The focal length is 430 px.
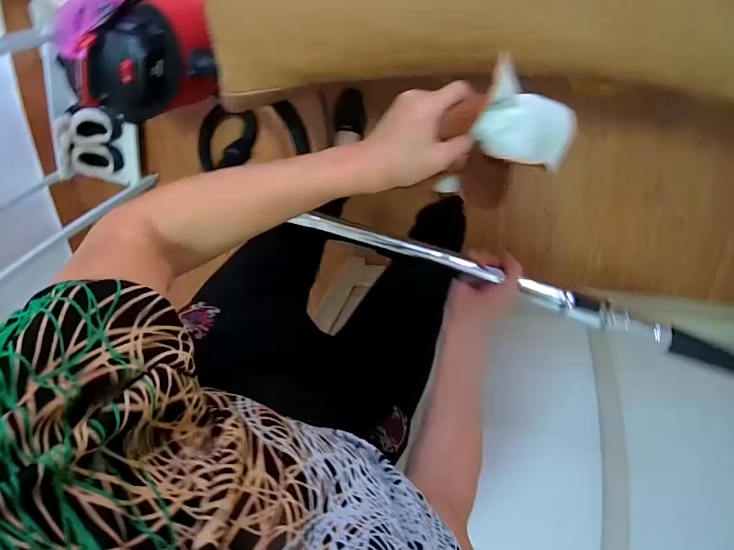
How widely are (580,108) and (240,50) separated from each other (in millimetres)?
817

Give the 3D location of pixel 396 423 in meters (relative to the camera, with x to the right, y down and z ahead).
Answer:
(0.044, 0.195, 0.542)

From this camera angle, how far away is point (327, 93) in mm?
1038

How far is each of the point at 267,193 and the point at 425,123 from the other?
153mm

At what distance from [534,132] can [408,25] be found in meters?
0.218

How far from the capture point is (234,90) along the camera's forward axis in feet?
1.969

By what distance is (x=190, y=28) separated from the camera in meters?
0.752

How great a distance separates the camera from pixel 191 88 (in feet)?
2.715

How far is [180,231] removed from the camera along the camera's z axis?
0.997 ft

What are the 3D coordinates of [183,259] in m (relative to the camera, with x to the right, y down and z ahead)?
(-0.149, -0.013, 0.325)

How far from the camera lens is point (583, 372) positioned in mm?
901

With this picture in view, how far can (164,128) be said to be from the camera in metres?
1.302

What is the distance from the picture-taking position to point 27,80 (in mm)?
1130

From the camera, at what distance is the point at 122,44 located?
2.185 feet

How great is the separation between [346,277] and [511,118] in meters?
0.964

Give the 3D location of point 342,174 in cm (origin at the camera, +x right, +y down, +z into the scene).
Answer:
(-2.0, -8.6, 36.2)

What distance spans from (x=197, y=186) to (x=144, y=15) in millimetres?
732
